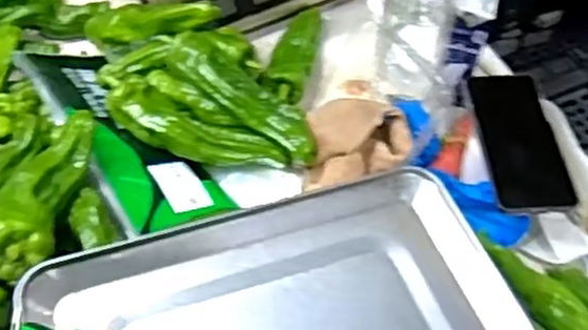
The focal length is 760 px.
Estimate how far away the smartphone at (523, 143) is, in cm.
68.4
